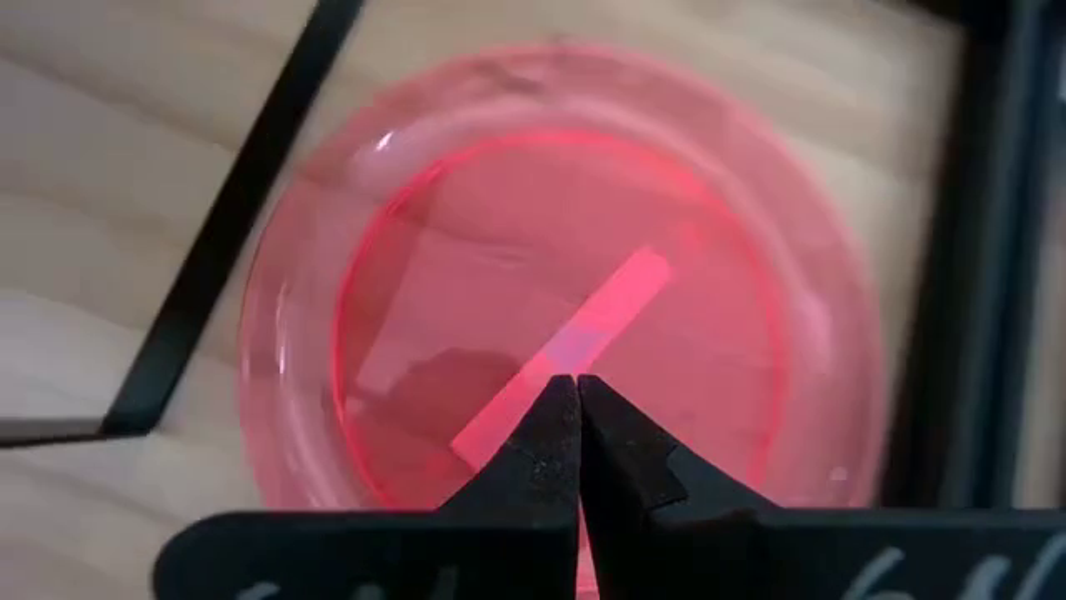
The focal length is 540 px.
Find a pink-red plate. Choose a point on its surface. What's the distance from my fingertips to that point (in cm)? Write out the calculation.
Where the fingertips would meet: pixel (581, 395), depth: about 10.9 cm
Pink-red plate: pixel (553, 217), depth: about 15.6 cm
Forward = object depth - fingertip depth = 15.6 - 10.9 = 4.7 cm
Right of the fingertips: about -0.3 cm
Down from the fingertips: about -4.3 cm
Straight-line distance = sqrt(forward^2 + right^2 + down^2) = sqrt(4.7^2 + (-0.3)^2 + (-4.3)^2) = 6.4 cm
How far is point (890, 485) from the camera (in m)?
0.158
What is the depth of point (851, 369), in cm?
16.4
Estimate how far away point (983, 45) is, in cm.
19.1
